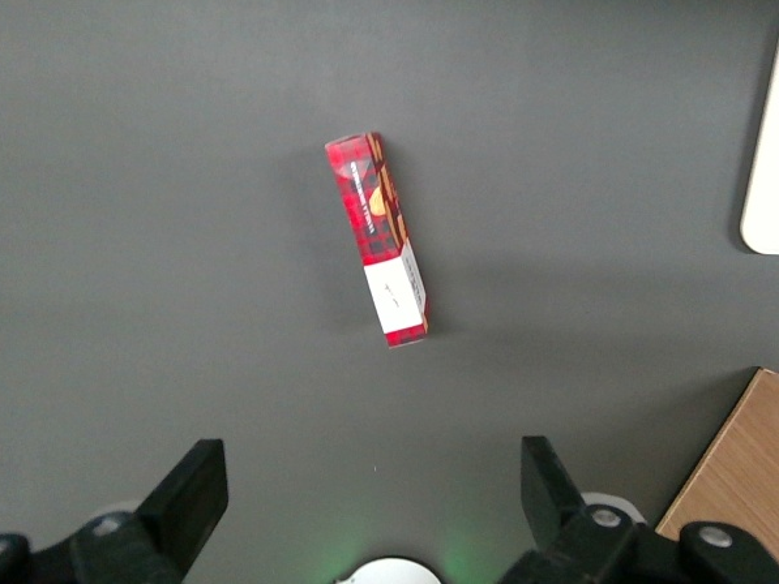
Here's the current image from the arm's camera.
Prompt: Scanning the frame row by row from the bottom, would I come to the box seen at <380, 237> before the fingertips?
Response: no

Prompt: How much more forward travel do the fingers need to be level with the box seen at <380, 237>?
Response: 33.8 centimetres

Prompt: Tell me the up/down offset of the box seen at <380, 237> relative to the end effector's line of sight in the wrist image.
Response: up 3.6 centimetres

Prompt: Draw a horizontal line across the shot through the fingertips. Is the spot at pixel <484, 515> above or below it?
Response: below

